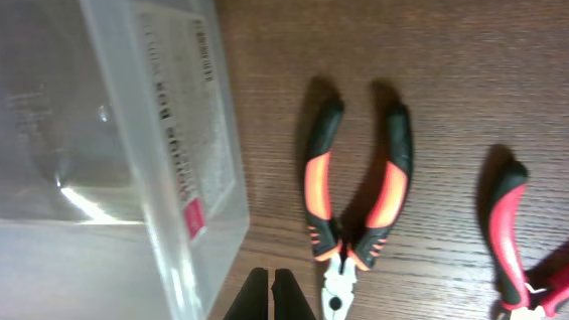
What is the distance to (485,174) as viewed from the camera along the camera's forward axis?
0.17 meters

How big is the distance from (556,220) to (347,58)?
0.434 ft

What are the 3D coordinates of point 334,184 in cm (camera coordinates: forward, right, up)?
(18.7, 2.8, -1.4)

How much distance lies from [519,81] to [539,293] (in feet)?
0.36

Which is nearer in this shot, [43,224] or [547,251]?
[547,251]

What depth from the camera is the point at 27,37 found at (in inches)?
7.75

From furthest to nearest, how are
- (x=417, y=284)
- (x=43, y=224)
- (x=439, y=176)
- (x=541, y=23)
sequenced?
1. (x=43, y=224)
2. (x=417, y=284)
3. (x=439, y=176)
4. (x=541, y=23)

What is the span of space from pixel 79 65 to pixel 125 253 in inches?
5.40

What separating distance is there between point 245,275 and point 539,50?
20.2 centimetres

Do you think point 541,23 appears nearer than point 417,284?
Yes

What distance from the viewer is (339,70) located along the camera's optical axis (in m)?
0.17

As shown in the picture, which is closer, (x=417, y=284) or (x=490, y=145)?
(x=490, y=145)

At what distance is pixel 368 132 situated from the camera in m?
0.17

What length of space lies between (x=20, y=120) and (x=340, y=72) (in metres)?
0.22

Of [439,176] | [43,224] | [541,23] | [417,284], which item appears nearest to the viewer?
[541,23]

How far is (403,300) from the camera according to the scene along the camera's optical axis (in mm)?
202

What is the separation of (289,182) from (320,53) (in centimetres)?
7.3

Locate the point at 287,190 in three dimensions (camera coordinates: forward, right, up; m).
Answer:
(0.194, 0.002, -0.018)

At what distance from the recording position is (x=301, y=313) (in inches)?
2.60

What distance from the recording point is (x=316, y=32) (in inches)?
6.38

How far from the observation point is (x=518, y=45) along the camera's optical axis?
147mm

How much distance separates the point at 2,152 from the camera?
23.5cm

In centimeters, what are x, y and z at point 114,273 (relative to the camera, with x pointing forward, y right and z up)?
(25.2, -13.6, -9.0)
